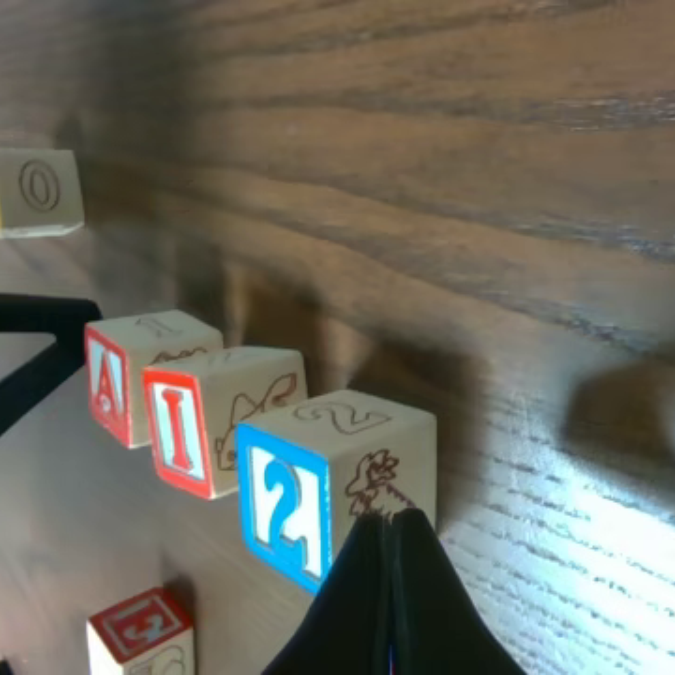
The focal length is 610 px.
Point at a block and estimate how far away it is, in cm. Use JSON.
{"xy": [336, 452], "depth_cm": 10.7}
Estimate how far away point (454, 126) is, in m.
0.111
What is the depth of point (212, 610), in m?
0.219
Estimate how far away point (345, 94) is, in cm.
12.9
